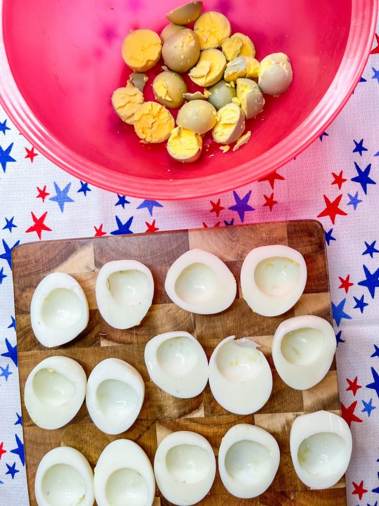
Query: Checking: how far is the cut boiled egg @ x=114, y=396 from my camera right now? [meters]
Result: Around 0.547 m.
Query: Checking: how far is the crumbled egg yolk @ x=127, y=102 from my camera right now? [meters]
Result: Around 0.524 m.
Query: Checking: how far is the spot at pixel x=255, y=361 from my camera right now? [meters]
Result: Around 0.538 m.
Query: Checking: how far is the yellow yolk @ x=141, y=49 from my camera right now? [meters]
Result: Around 0.523 m.
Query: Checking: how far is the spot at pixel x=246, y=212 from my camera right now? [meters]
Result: Around 0.559 m.
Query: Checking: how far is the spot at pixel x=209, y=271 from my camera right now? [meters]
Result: Around 0.540 m.
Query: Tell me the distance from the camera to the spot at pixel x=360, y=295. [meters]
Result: Somewhere near 0.559 m.
